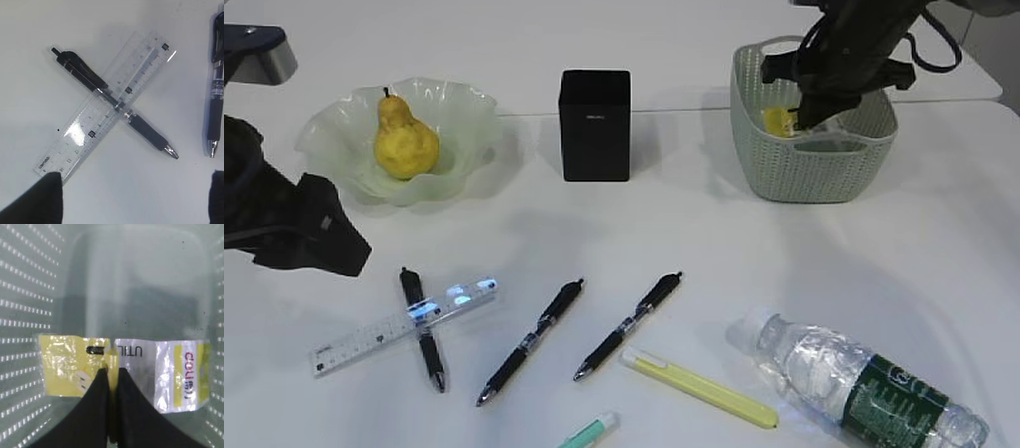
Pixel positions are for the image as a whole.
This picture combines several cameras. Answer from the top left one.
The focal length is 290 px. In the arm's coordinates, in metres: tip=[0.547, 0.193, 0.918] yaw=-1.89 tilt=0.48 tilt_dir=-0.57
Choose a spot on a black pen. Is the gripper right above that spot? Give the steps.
Black pen: pixel (119, 103)
Where the gripper would land: (113, 165)
Error right in the image ~ 0.004 m
Error up in the image ~ 0.055 m
Image right, in the arm's axes = (cos(yaw), sin(yaw)) = (cos(-1.89), sin(-1.89)) = (-0.314, -0.949)
Image up, in the arm's axes = (-sin(yaw), cos(yaw)) = (0.949, -0.314)
Move = error right * image right + error up * image up = 0.004 * (-0.314, -0.949) + 0.055 * (0.949, -0.314) = (0.051, -0.021) m
Target = tip + move = (0.547, 0.193) + (0.051, -0.021) = (0.598, 0.172) m
Length of the move = sqrt(0.051**2 + (-0.021)**2) = 0.055 m
Lined up (within 0.02 m)? 0.055 >= 0.02, so no
